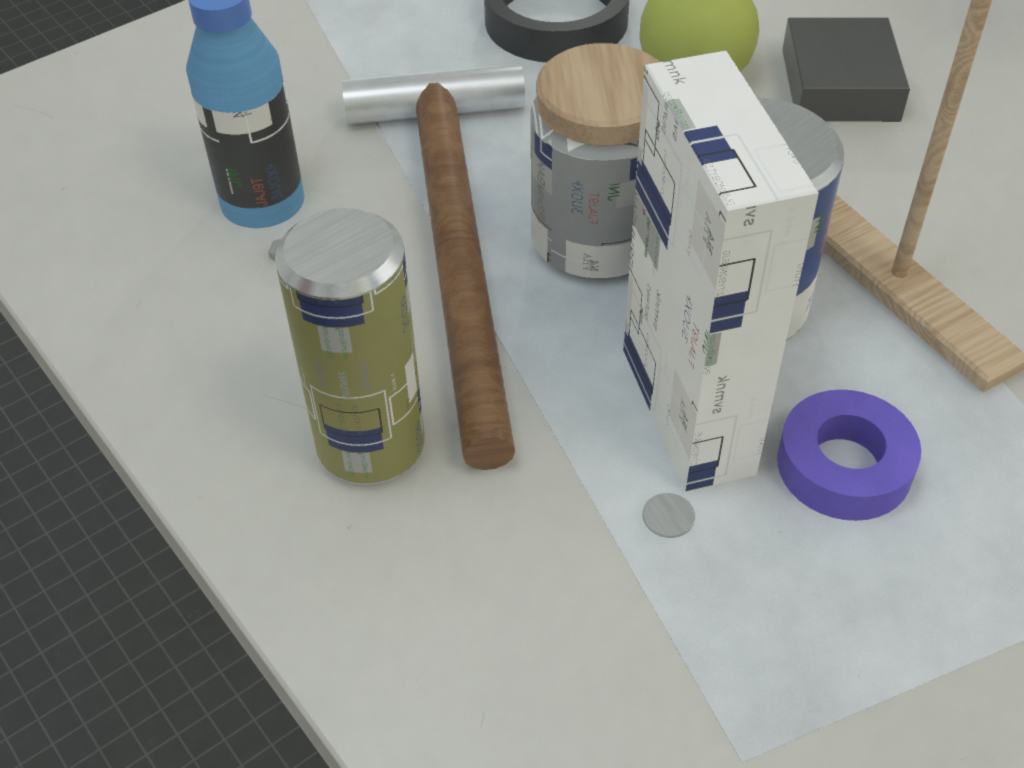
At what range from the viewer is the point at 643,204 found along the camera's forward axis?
22.26 inches

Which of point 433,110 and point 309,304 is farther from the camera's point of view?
point 433,110

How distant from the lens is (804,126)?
1.968 feet

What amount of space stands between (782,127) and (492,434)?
0.657ft

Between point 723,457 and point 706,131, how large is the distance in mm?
162

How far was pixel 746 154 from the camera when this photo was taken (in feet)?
1.584

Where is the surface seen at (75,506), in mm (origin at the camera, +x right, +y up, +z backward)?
(-605, -170, -1752)

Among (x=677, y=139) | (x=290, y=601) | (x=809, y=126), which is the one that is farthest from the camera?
(x=809, y=126)

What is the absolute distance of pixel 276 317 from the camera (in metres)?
0.677

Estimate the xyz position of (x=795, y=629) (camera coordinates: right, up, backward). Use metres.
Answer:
(0.123, -0.107, -0.549)

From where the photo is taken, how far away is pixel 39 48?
2.466m

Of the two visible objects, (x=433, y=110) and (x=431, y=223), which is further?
(x=433, y=110)

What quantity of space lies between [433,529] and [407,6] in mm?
432

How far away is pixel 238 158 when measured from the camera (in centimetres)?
68.4

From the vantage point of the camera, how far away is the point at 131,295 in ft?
2.261

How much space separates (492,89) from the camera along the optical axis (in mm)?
769

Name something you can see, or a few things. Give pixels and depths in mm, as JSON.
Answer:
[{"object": "box", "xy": [712, 264], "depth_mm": 492}, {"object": "bottle", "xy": [243, 115], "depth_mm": 663}]

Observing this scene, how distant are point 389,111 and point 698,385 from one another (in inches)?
12.63
